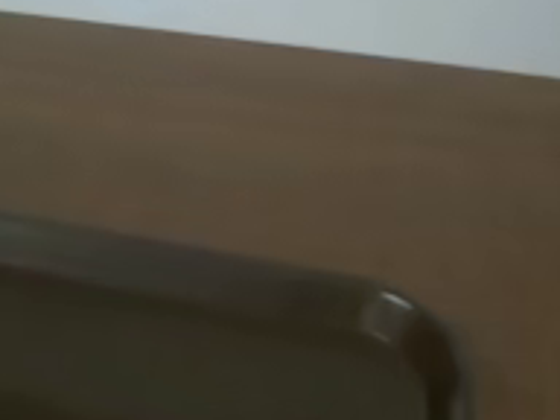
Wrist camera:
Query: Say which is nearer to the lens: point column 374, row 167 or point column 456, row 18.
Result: Comparing point column 374, row 167 and point column 456, row 18, the smaller distance from the camera belongs to point column 374, row 167.
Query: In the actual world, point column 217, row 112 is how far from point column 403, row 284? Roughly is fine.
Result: Going straight from point column 217, row 112 to point column 403, row 284 covers 17 cm.
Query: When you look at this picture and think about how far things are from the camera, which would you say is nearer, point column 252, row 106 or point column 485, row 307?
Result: Depth-wise, of point column 252, row 106 and point column 485, row 307, the nearer is point column 485, row 307.
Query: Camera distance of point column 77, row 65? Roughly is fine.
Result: The depth of point column 77, row 65 is 57 cm.
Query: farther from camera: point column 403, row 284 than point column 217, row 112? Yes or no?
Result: No.
